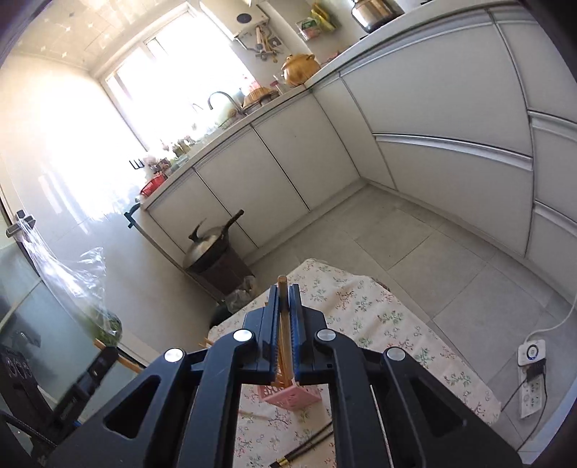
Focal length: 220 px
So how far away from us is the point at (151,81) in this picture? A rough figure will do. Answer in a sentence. The point at (151,81) lies at roughly 132 cm from the camera.
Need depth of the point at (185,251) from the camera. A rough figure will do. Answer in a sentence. Seen from the camera, the point at (185,251) lies at a depth of 132 cm.
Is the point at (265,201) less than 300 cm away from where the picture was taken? yes
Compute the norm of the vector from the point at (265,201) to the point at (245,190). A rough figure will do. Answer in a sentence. Taking depth into account, the point at (265,201) and the point at (245,190) are 14 cm apart.
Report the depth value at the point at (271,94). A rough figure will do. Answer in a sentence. The depth of the point at (271,94) is 119 cm.
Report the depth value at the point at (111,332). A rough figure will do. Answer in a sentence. The camera sees the point at (111,332) at a depth of 34 cm.
